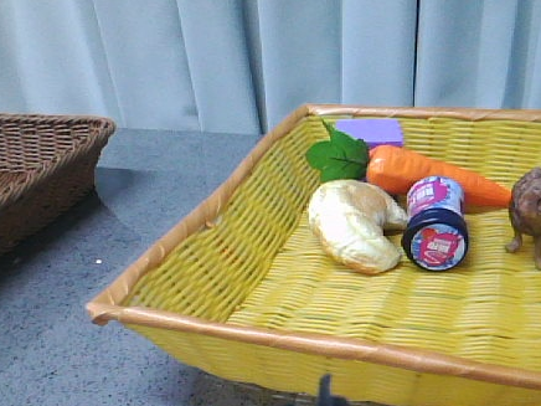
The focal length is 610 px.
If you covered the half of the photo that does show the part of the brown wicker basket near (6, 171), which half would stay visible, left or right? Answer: right
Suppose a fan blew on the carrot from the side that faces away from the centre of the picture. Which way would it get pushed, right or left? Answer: left
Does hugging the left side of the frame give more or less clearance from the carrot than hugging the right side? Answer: more
